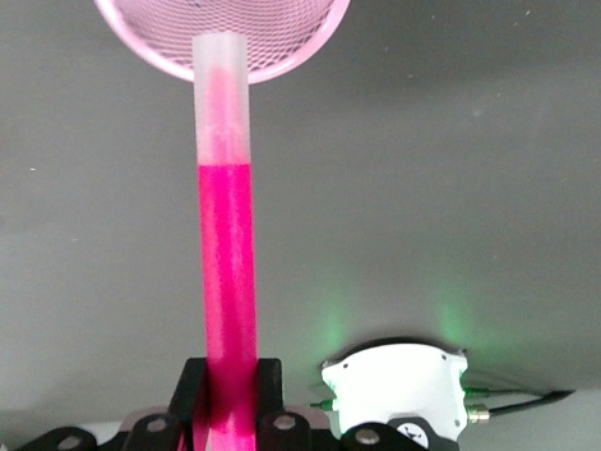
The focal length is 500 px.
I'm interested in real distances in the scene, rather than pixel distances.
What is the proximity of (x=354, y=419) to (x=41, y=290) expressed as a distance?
0.385m

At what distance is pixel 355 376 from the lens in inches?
24.30

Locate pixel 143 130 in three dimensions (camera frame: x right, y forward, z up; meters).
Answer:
(-0.109, 0.336, 0.066)

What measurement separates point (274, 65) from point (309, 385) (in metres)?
0.609

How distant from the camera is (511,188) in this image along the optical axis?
15.91 inches

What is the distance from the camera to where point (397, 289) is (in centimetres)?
51.8

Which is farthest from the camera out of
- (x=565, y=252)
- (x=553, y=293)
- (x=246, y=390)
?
(x=553, y=293)

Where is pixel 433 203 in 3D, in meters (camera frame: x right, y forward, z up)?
(0.108, 0.415, 0.018)

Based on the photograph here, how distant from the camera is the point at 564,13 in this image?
289 mm

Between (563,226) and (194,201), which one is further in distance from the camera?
(563,226)

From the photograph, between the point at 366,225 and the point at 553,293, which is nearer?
the point at 366,225

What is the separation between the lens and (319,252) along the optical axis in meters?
0.460

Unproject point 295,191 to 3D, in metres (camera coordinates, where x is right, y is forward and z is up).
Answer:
(-0.005, 0.393, 0.027)

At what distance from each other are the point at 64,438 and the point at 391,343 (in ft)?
1.792

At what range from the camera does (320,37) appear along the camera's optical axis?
0.182 meters

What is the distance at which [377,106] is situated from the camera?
332 mm

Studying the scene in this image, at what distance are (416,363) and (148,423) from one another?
0.533 m

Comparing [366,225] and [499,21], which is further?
[366,225]

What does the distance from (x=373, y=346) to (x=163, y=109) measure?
0.419m

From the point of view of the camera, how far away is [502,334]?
0.614 metres

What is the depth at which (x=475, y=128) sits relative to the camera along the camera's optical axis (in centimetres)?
35.3

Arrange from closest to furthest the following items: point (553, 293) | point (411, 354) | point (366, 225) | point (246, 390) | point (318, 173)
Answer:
1. point (246, 390)
2. point (318, 173)
3. point (366, 225)
4. point (553, 293)
5. point (411, 354)

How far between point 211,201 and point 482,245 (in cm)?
38.2
